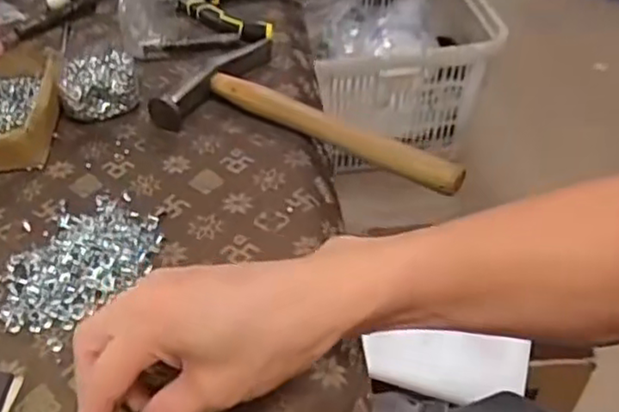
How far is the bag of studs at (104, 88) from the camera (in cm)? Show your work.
Edges: (58, 84), (139, 84)
Physical size: about 7.1 cm
Apparent size = 139 - 58 = 81 px
Focal length: about 660 px
Depth = focal length * physical size / apparent size = 660 * 7.1 / 81 = 57.9 cm
